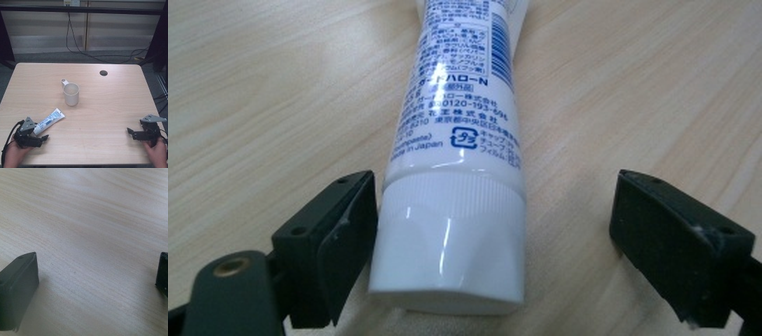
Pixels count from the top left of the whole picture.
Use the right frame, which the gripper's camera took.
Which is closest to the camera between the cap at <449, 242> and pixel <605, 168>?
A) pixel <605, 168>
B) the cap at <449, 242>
B) the cap at <449, 242>
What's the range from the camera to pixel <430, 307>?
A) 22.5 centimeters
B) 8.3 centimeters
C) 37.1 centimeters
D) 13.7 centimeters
B) 8.3 centimeters
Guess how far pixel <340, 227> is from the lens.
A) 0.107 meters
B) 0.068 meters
B) 0.068 meters
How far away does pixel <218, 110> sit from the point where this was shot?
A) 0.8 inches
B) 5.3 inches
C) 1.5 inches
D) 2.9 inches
B) 5.3 inches
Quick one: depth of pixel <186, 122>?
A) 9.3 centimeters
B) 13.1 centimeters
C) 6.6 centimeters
B) 13.1 centimeters
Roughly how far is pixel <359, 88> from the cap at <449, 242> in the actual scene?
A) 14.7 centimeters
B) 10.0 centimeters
B) 10.0 centimeters
